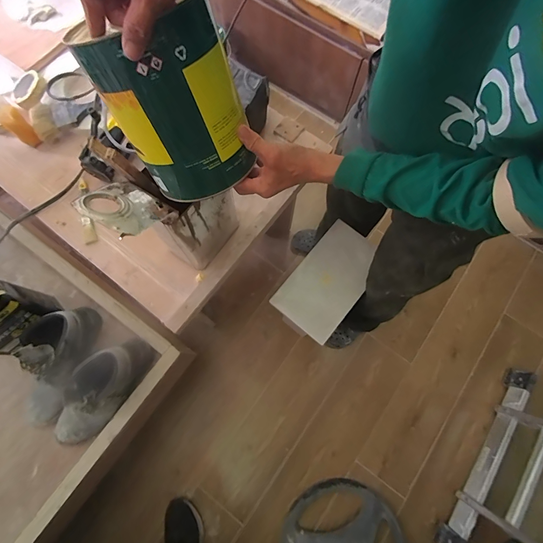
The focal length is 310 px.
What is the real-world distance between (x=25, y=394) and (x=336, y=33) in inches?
57.85

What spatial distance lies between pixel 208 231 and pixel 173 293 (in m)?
0.201

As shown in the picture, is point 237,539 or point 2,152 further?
point 237,539

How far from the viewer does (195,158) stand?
0.397 m

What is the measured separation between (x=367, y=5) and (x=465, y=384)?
4.635 ft

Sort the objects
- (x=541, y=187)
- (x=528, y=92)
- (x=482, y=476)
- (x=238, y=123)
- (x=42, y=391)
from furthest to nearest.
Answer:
(x=482, y=476), (x=42, y=391), (x=238, y=123), (x=541, y=187), (x=528, y=92)

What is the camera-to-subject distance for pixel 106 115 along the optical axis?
78.6 cm

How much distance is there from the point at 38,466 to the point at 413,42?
3.587 ft

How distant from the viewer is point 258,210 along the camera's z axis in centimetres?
76.1

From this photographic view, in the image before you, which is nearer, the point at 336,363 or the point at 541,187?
the point at 541,187

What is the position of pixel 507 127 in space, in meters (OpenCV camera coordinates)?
(0.180, -0.110, 0.240)

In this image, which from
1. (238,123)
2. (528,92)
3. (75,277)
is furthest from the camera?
(75,277)

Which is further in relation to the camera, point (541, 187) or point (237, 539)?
point (237, 539)

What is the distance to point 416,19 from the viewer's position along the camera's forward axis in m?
0.275

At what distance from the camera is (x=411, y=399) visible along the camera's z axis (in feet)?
3.879

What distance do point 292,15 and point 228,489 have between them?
1.693 metres

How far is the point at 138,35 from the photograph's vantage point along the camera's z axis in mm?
280

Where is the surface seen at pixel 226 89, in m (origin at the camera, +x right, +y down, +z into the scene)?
(-0.055, -0.222, 0.383)

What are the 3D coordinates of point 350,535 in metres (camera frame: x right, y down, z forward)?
(0.251, 0.840, 0.998)

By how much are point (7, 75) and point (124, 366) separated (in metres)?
0.834

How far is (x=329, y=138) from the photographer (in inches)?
58.15

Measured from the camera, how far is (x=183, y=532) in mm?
1008

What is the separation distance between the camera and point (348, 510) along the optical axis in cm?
105.3
